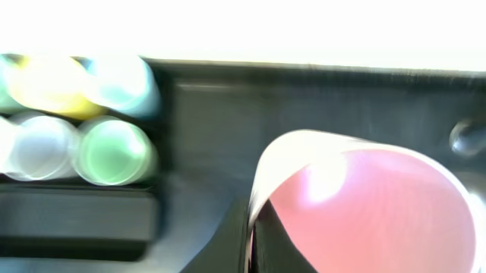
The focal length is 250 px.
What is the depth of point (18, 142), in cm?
27.8
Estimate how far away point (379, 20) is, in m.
0.278
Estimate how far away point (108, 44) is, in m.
0.301
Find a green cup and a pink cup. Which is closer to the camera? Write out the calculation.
Green cup: at (115, 160), depth ≈ 29.8 cm
Pink cup: at (378, 216), depth ≈ 13.1 cm
Depths: 13.1 < 29.8
Closer: pink cup
